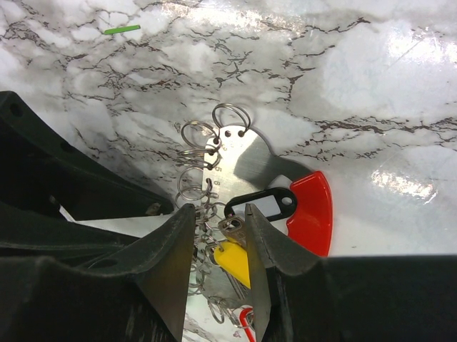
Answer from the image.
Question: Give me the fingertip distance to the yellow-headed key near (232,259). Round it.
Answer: 6cm

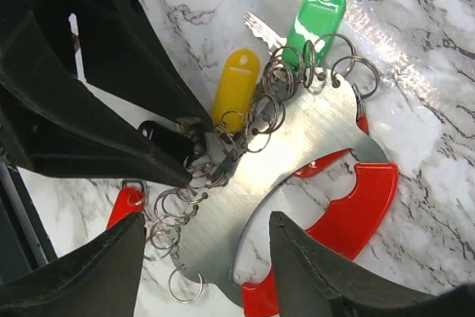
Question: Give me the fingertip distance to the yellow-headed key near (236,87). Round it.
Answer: 10cm

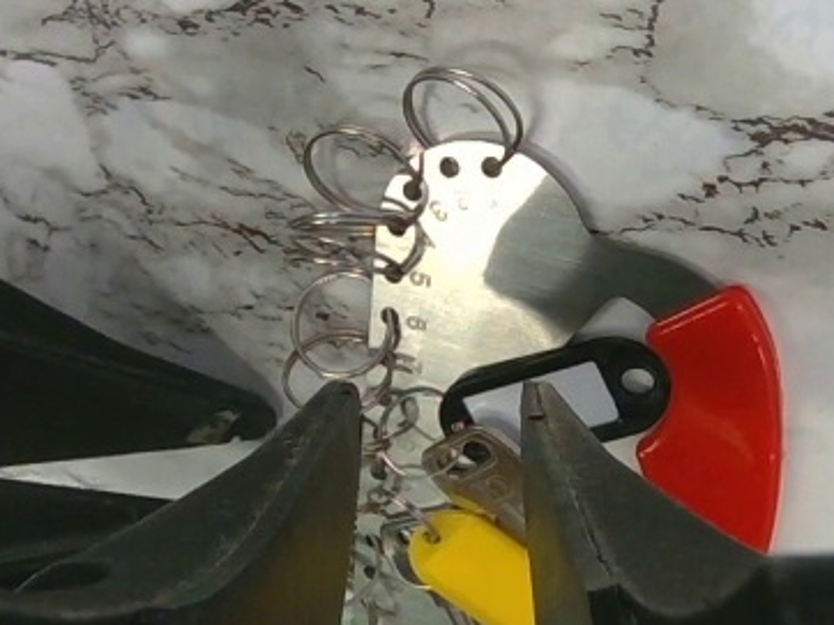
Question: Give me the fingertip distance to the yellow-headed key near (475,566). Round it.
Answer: 7cm

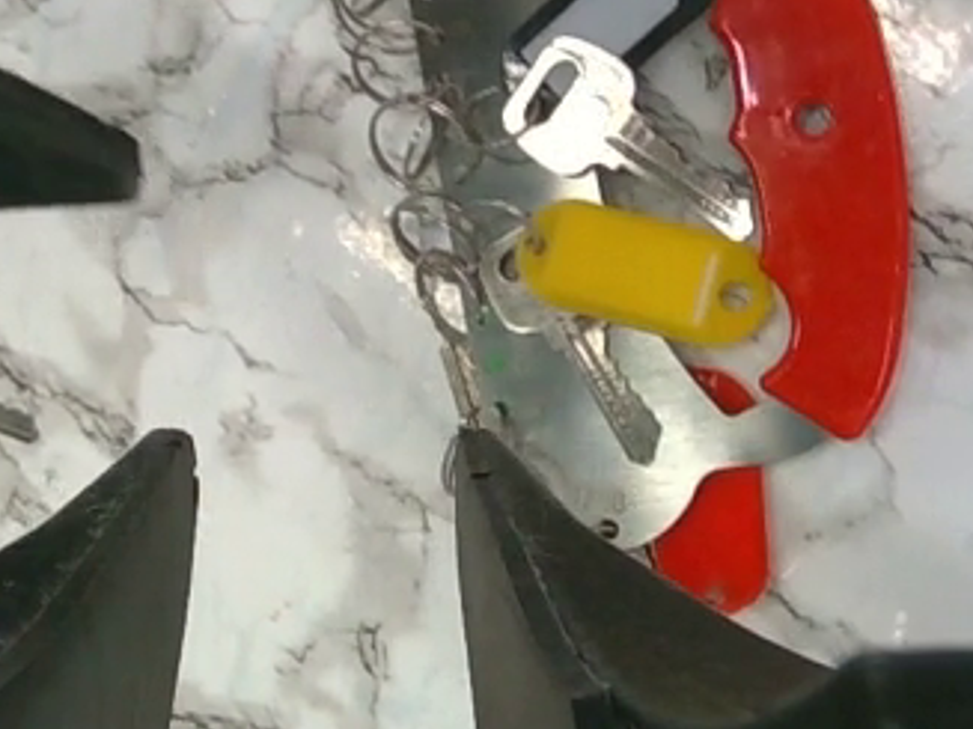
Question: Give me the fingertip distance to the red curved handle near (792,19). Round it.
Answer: 13cm

